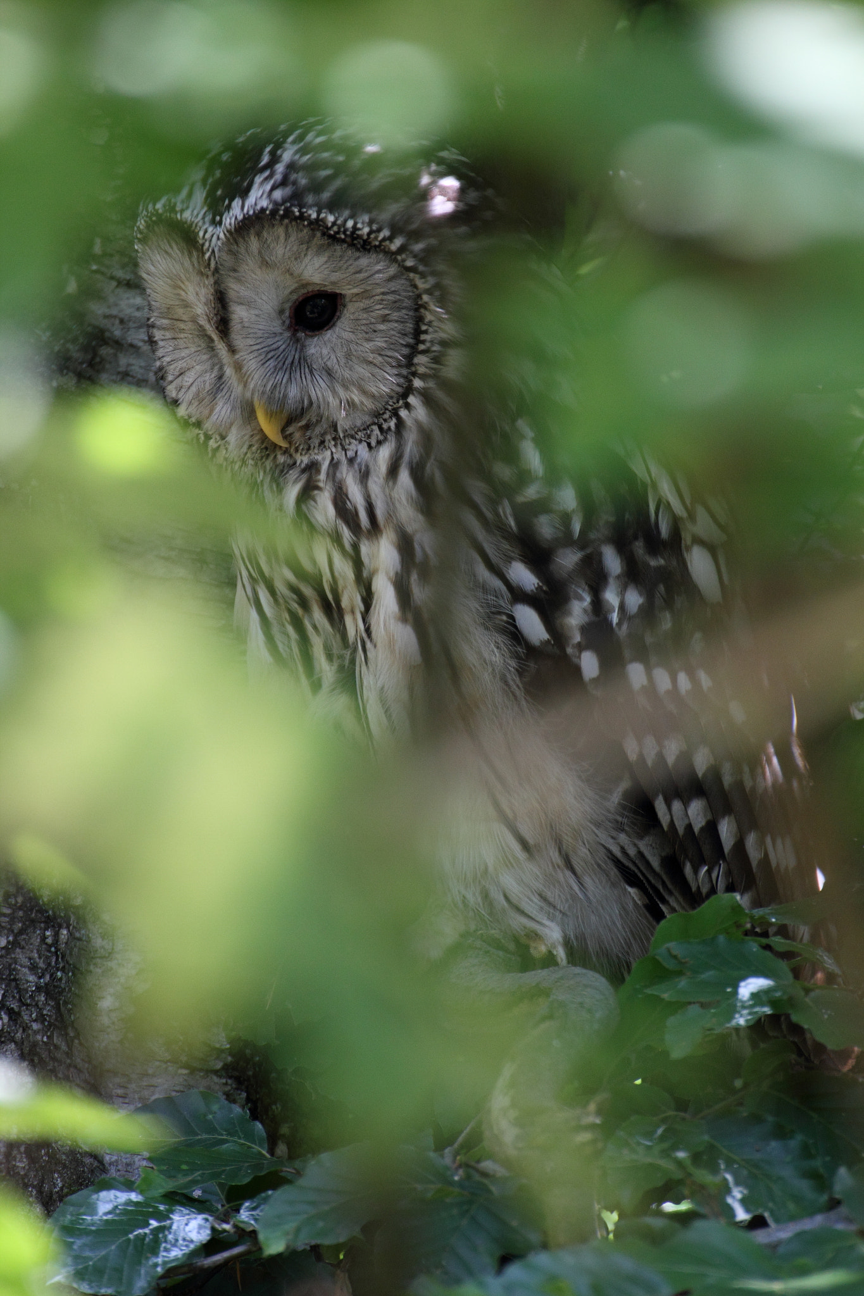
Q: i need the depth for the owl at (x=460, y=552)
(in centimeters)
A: 66.0 cm
